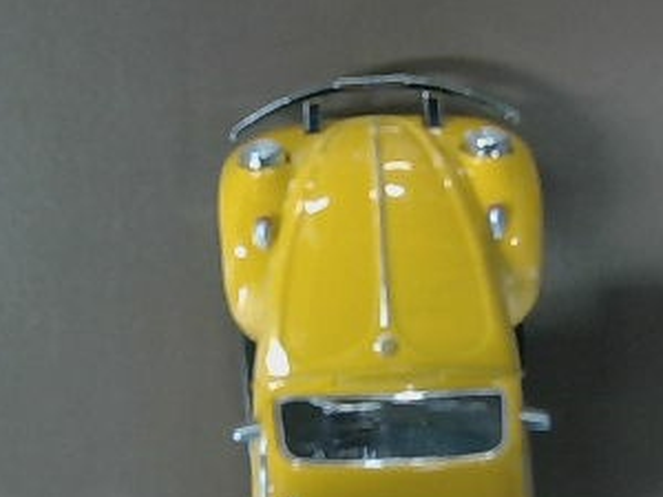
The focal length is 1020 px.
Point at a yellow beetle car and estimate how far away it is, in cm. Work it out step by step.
Position in the image: (381, 228)
Endpoints: (248, 425), (529, 425)
Size in pixels = 529 − 248 = 281 px
Real size ≈ 3.8 cm
Distance from the camera = focal length × real size ÷ size in pixels = 1020 × 3.8 ÷ 281 = 13.8 cm
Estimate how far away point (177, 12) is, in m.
0.164
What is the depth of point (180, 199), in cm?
17.0
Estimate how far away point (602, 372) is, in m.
0.173
